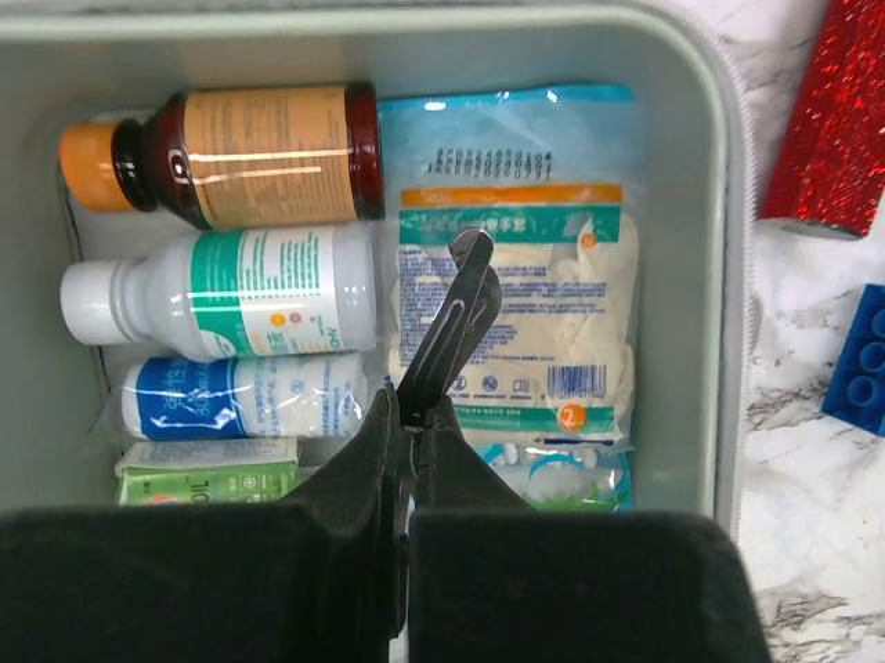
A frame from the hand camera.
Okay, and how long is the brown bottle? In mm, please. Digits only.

98

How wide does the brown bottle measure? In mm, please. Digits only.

41

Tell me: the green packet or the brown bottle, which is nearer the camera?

brown bottle

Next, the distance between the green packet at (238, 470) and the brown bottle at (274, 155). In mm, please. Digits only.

108

